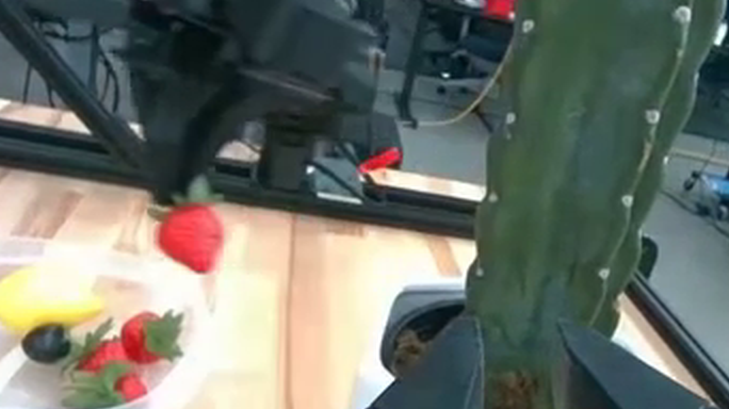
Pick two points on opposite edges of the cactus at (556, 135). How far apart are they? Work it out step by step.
Physical size ≈ 5.7 cm
Opposite edges: (492, 118), (663, 164)
Apparent size = sqrt((663 - 492)^2 + (164 - 118)^2) = 177 px
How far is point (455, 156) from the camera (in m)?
3.734
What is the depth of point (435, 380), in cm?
8.1
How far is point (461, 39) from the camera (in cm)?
454.2
